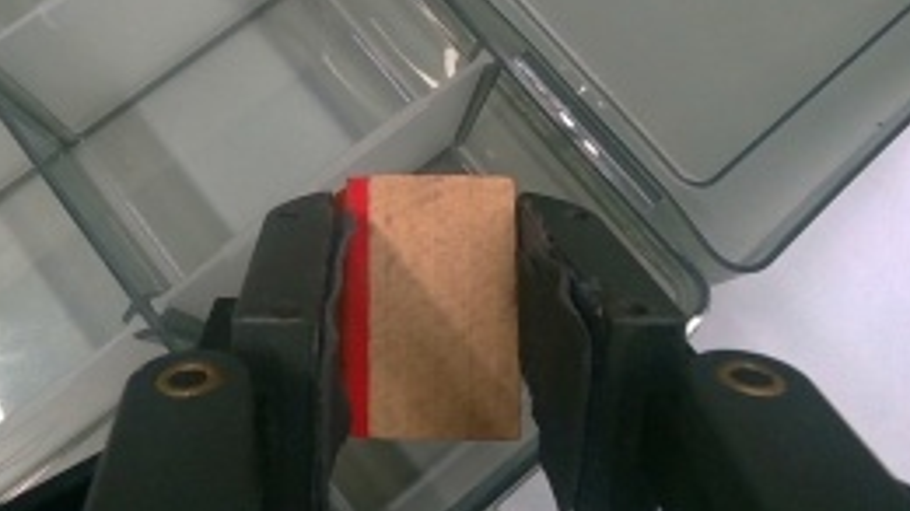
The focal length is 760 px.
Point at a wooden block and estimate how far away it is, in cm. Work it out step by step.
Position in the image: (428, 313)
Edge pixels: (430, 176), (430, 439)
Apparent size = 439 - 176 = 263 px
Actual size ≈ 3.1 cm
Distance from the camera = focal length * actual size / apparent size = 760 * 3.1 / 263 = 9.0 cm
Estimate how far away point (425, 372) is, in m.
0.090
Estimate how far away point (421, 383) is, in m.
0.090
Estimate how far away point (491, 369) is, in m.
0.091
